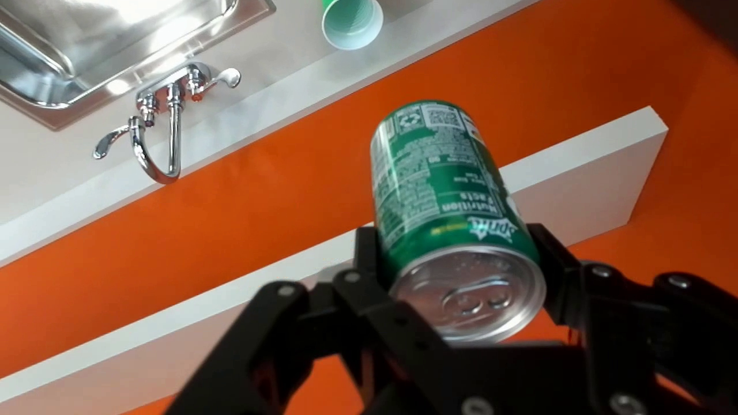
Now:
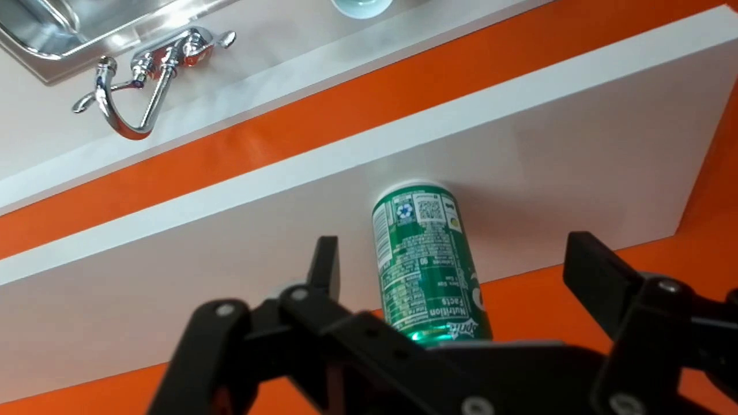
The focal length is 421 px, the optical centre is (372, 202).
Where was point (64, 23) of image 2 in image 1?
[59, 69]
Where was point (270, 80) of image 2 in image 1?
[268, 102]
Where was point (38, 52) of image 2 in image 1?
[47, 104]
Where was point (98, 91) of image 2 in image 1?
[135, 147]
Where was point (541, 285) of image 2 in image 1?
hidden
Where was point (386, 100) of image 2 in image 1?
[382, 115]
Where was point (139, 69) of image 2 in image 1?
[146, 109]
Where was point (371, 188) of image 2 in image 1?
hidden
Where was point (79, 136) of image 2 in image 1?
[87, 171]
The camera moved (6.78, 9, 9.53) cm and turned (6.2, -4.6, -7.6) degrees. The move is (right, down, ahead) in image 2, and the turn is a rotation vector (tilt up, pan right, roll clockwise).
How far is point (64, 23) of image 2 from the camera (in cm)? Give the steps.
In image 1: (59, 69)
Lens distortion: small
With the camera's turn undone = (59, 69) rotated by (-6.2, 4.6, 7.6) degrees = (133, 89)
Disparity in x = 133 - 64 = 69 px
Pixels from centre = 133 - 372 = -239 px
Depth = (focal length * move right - pixels from centre * move ahead) / disparity = (421 * 6.78 - (-239) * 9.53) / 69 = (2854.38 - (-2277.67)) / 69 = 5132.05 / 69 = 74.4 cm
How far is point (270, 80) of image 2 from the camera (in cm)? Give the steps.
In image 1: (268, 102)
Lens distortion: small
With the camera's turn undone = (268, 102) rotated by (-6.2, 4.6, 7.6) degrees = (316, 140)
Disparity in y = 140 - 80 = 60 px
Pixels from centre = 140 - 202 = -62 px
Depth = (focal length * move down - pixels from centre * move ahead) / disparity = (421 * 9 - (-62) * 9.53) / 60 = (3789 - (-590.86)) / 60 = 4379.86 / 60 = 73.0 cm
